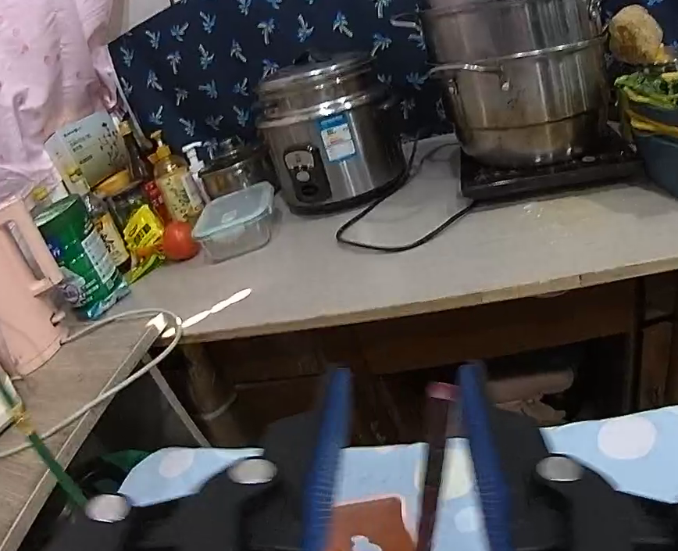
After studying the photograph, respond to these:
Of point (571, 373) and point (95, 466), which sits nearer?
point (95, 466)

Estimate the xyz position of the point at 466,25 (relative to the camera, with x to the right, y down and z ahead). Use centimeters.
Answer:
(16.8, -34.5, 58.7)

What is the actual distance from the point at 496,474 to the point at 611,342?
2.760 feet

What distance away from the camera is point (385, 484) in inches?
15.11

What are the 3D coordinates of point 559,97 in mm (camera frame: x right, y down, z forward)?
(302, -250, 592)

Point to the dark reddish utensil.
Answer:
[429, 501]

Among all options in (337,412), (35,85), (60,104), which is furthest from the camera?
(60,104)

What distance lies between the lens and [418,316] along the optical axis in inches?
26.03

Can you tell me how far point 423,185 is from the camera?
0.840 m

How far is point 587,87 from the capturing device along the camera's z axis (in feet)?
1.938

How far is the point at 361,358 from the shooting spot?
77.6cm

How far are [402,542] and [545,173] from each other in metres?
0.578

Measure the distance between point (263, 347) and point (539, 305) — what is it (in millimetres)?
444

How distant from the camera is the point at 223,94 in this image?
3.623 ft

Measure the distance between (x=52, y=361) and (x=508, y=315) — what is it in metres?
0.695

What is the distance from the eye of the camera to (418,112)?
3.404 feet

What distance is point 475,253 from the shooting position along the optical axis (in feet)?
1.951

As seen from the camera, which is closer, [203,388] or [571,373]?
[203,388]
